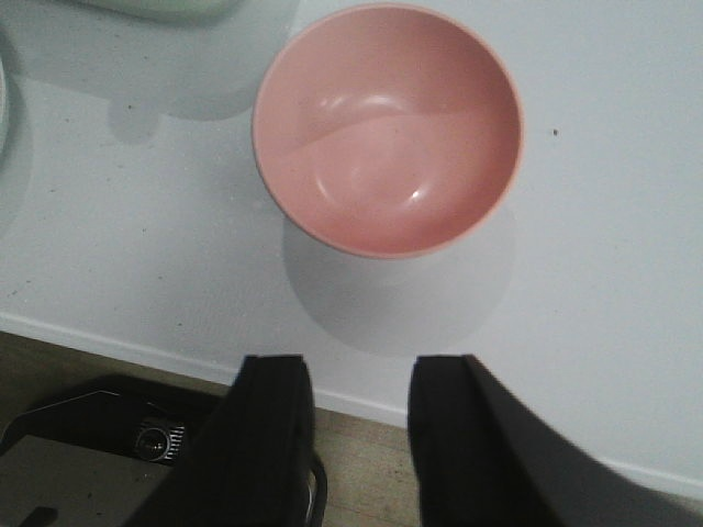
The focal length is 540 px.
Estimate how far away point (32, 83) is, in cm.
32.9
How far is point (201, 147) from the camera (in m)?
0.326
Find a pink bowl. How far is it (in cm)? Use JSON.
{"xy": [387, 129], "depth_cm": 31.8}
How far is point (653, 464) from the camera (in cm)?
29.8
